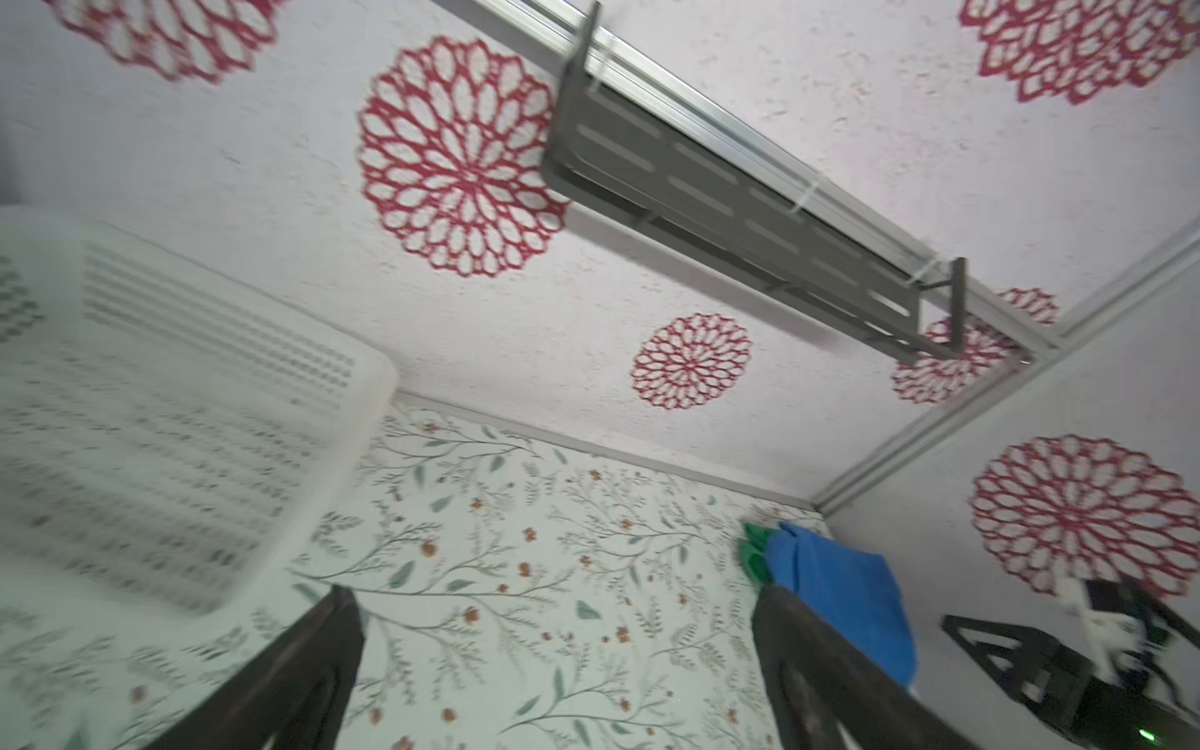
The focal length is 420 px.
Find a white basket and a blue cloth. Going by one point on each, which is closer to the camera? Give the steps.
White basket: pixel (194, 410), depth ≈ 41.5 cm
Blue cloth: pixel (839, 579), depth ≈ 57.8 cm
Compare the depths: 41.5 < 57.8
Closer to the camera: white basket
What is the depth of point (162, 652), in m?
0.300
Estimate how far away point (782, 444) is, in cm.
73.5
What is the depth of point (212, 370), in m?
0.435
